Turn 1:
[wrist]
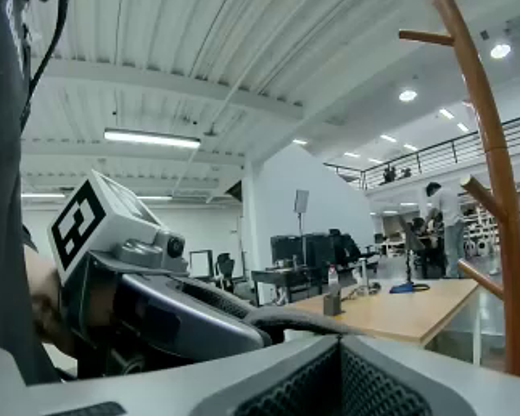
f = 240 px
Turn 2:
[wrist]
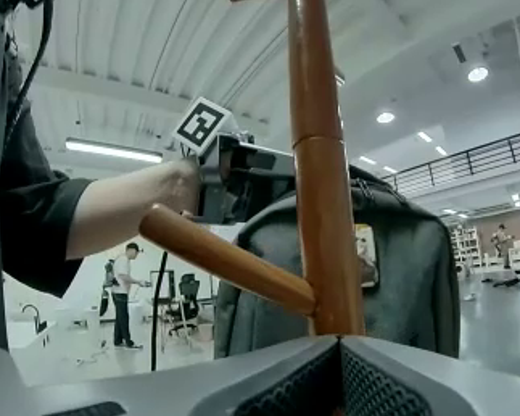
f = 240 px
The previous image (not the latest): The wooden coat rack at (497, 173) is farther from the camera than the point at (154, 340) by 0.06 metres.
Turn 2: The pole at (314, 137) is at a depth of 0.14 metres.
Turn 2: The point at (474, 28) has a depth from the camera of 1.06 metres.
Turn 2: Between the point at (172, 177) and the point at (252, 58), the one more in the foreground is the point at (172, 177).
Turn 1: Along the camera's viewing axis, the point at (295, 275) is 2.97 metres out.
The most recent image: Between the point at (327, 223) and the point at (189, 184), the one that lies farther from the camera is the point at (189, 184).
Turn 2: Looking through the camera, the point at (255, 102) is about 2.66 metres away.
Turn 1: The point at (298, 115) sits 3.02 metres from the camera.
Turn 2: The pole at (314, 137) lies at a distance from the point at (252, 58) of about 2.31 metres.
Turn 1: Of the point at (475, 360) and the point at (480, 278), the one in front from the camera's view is the point at (480, 278).
